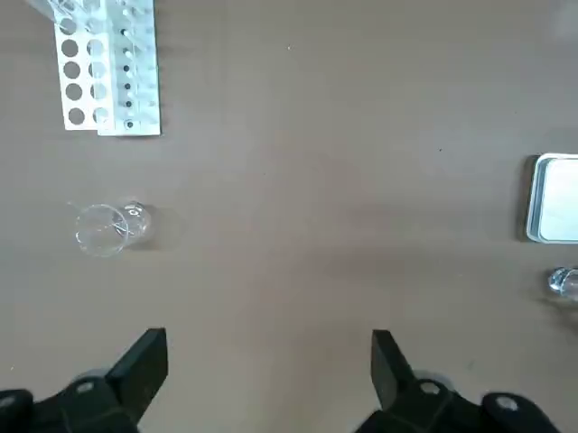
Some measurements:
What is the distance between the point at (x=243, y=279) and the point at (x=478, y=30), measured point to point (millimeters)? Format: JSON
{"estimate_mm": 567}
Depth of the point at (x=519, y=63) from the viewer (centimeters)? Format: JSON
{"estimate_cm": 57.1}
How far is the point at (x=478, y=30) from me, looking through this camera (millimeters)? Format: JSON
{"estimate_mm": 562}
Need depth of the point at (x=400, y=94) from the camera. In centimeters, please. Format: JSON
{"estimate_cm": 57.5}
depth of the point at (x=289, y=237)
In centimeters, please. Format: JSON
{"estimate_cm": 60.6}
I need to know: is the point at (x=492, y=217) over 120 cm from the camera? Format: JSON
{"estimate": false}
